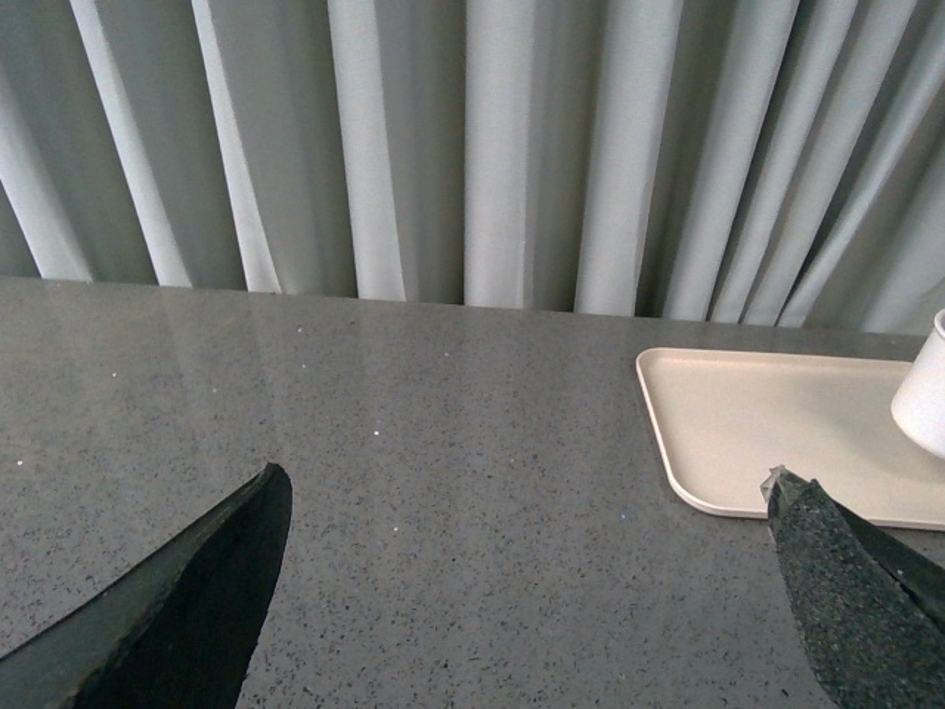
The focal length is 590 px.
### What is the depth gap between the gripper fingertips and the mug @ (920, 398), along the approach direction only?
About 27.4 cm along the axis.

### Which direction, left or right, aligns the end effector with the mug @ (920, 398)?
Right, judging by the image.

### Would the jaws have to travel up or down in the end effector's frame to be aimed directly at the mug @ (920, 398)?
You'd move down.

